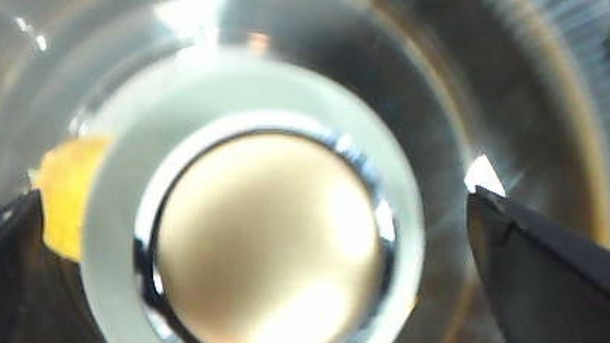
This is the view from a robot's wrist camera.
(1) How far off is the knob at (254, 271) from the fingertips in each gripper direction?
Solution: left by 0.0 cm / down by 0.4 cm / back by 1.3 cm
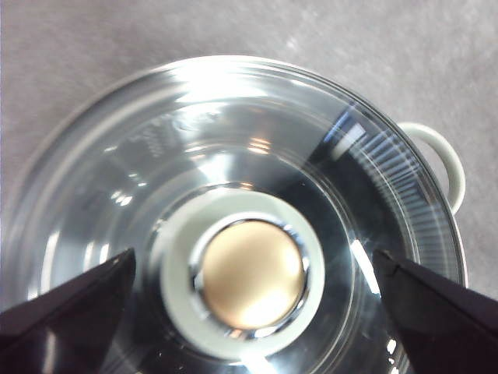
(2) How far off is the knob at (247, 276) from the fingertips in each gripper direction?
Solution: left by 0.3 cm / down by 0.8 cm / forward by 0.0 cm
